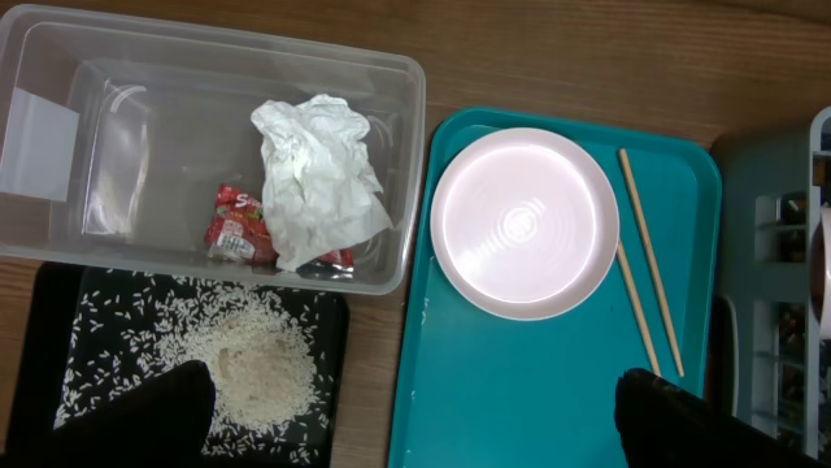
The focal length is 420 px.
- Looking at the white tissue at pixel 325,213, how wide is it? Tell me briefly.
- 0.097 m wide.
- What depth does the camera see the white tissue at pixel 325,213 at? Tell me briefly.
- About 0.375 m from the camera.
- Longest visible extent of the white tissue at pixel 325,213? Tell me briefly.
- About 0.137 m, I think.
